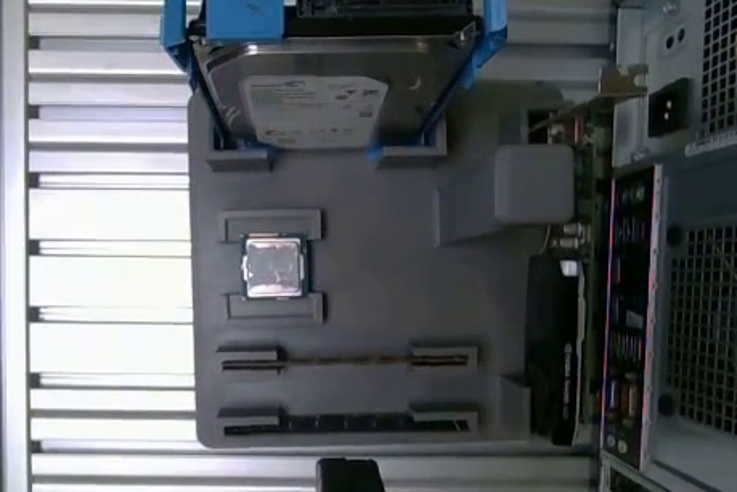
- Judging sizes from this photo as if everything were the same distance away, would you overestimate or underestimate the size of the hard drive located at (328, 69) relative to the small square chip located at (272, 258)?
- overestimate
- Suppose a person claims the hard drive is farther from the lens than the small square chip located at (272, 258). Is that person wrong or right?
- wrong
